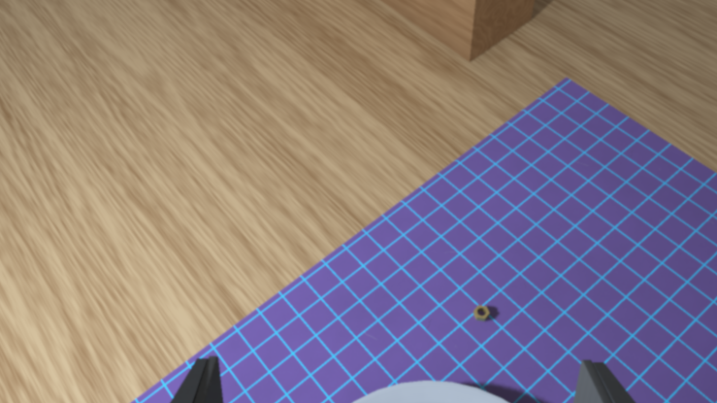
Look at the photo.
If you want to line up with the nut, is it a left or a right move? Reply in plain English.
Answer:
Confirmed: right.
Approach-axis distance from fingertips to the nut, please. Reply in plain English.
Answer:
Approximately 25.9 centimeters.
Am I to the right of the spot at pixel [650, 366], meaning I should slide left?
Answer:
No.
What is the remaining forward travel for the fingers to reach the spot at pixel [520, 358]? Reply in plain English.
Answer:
22.9 centimeters in the pointing direction.
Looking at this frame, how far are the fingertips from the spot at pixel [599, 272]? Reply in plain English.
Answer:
The gap is 36.1 centimeters.
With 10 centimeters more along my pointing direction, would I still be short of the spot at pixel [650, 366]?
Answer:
Yes.
